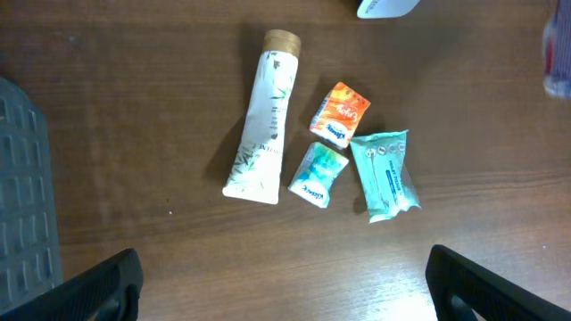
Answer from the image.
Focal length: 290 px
Is the green packet located at (379,148) supposed to come closer to the camera or go farther from the camera to get to the grey bin located at (30,263)?
closer
Please indicate whether the gripper jaws are to the right or left of the green packet located at (379,148) in the image.
left
Which way must the grey bin located at (30,263) move to be centred horizontally in the photo, right or left?
right
On screen, must the grey bin located at (30,263) move down or up to reach the green packet located at (379,148)?
up
